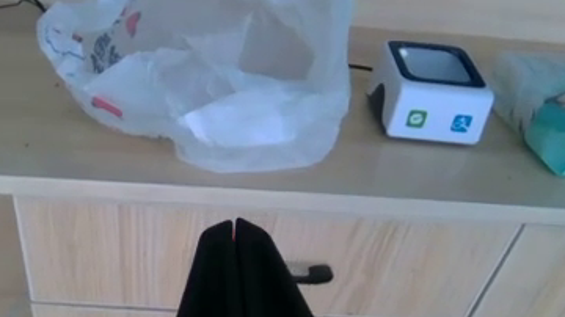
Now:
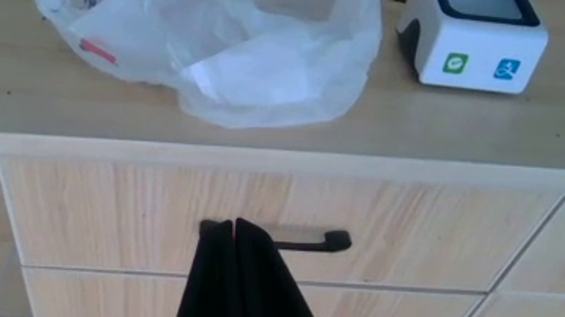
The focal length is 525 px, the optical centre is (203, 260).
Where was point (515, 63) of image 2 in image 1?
[468, 118]
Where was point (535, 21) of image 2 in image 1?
[482, 83]
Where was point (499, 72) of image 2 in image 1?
[455, 126]
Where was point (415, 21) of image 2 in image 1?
[380, 85]
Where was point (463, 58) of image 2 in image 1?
[423, 114]
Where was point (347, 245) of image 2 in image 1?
[329, 278]
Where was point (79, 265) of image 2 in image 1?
[84, 302]
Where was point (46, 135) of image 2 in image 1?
[59, 179]
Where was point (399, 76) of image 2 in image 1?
[369, 131]
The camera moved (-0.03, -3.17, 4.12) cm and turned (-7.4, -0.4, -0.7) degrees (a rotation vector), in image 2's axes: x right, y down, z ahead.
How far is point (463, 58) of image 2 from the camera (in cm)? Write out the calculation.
Match in image 1: (423, 114)
Lens distortion: small
Corrected for the turn = (423, 114) rotated by (7.4, 0.4, 0.7) degrees = (440, 40)
Parallax in x = 440 - 463 = -23 px
Pixels from centre = 440 - 203 = 237 px
Depth = (focal length * move right - pixels from centre * move ahead) / parallax = (525 * (-0.03) - 237 * 4.12) / (-23) = (-15.75 - 976.44) / (-23) = -992.19 / (-23) = 43.1 cm
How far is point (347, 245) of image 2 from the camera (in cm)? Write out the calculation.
Match in image 1: (329, 278)
Lens distortion: small
Corrected for the turn = (329, 278) rotated by (7.4, 0.4, 0.7) degrees = (334, 212)
Parallax in y = 212 - 245 = -33 px
Pixels from centre = 212 - 260 = -48 px
Depth = (focal length * move down - pixels from centre * move ahead) / parallax = (525 * (-3.17) - (-48) * 4.12) / (-33) = (-1664.25 - (-197.76)) / (-33) = -1466.49 / (-33) = 44.4 cm
